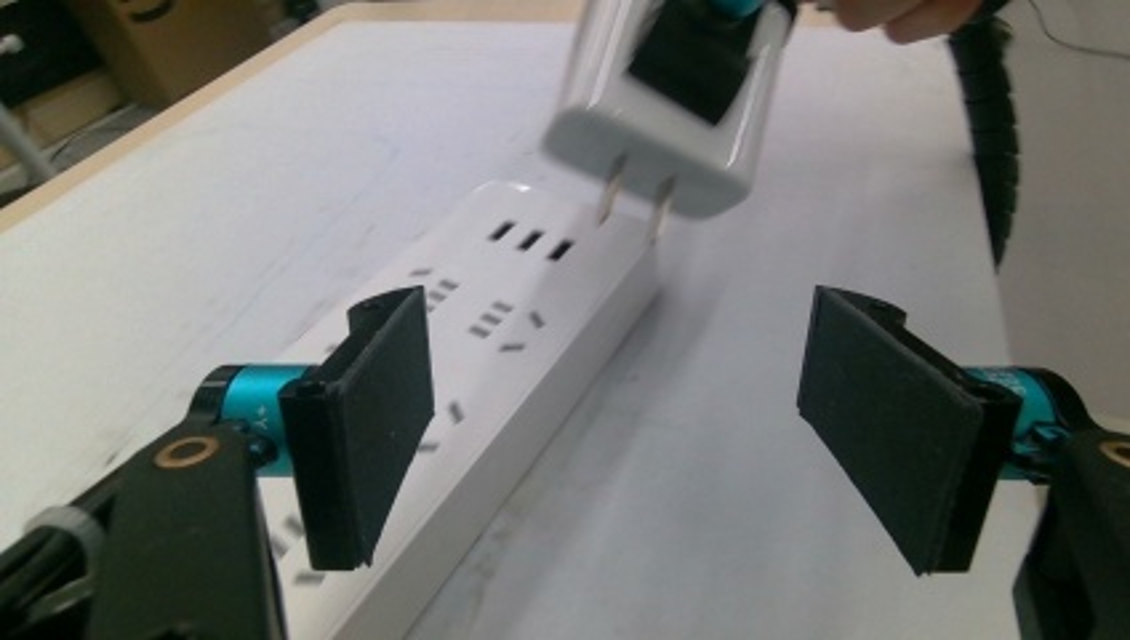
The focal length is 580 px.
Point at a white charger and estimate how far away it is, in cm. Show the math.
Location: (656, 126)
Endpoints: (571, 66), (767, 115)
Apparent size = sqrt((767 - 571)^2 + (115 - 66)^2) = 202 px
Real size ≈ 4.4 cm
Depth = focal length * real size / apparent size = 580 * 4.4 / 202 = 12.6 cm
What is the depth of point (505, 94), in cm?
39.3
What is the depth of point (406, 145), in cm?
35.8
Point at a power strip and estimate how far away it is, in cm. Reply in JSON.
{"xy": [539, 278], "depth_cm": 21.0}
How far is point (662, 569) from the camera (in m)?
0.162
